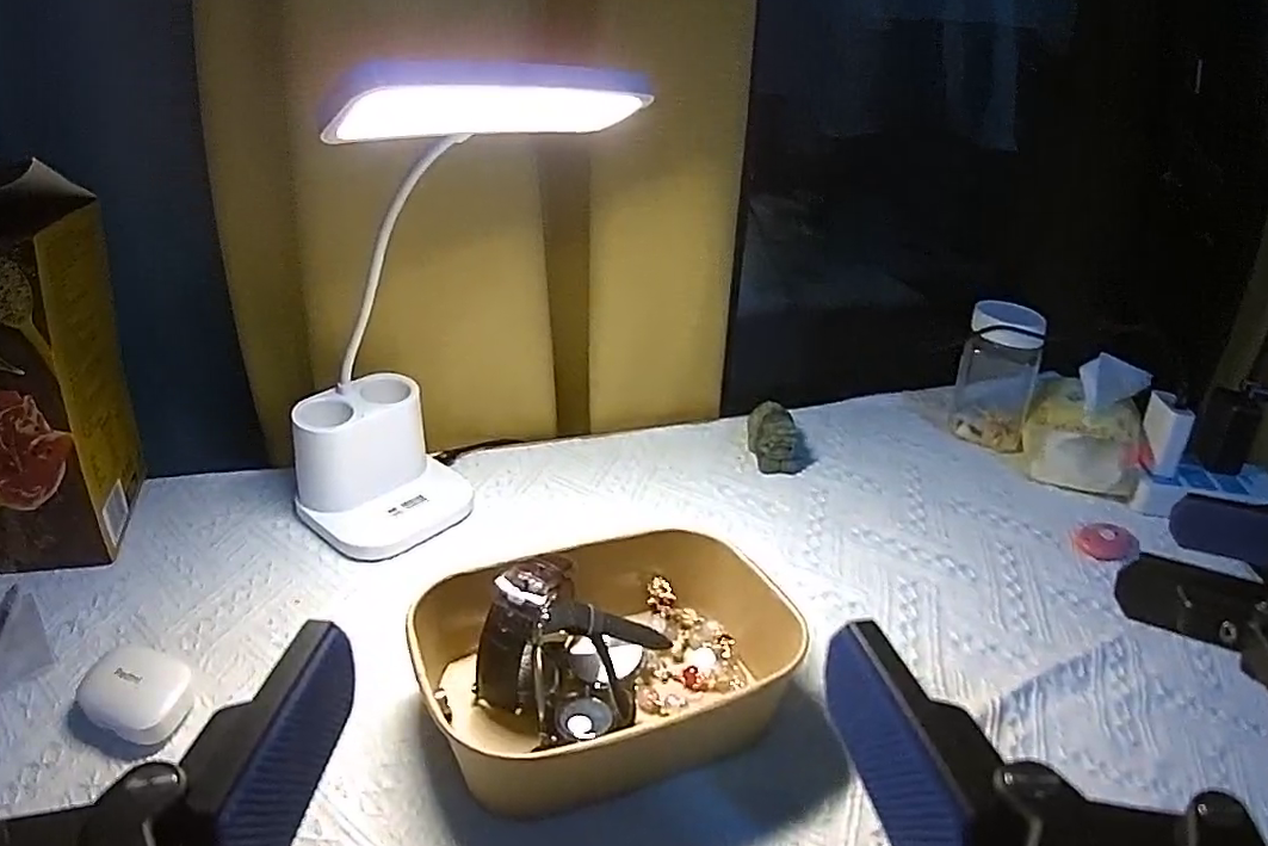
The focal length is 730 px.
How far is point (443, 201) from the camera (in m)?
0.456
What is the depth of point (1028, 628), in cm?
36.8
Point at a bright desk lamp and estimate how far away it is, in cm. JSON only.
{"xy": [372, 489], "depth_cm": 45.8}
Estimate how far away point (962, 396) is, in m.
0.566
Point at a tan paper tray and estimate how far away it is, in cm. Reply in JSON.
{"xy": [519, 780], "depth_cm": 25.4}
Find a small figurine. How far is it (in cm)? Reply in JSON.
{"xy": [777, 442], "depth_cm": 51.2}
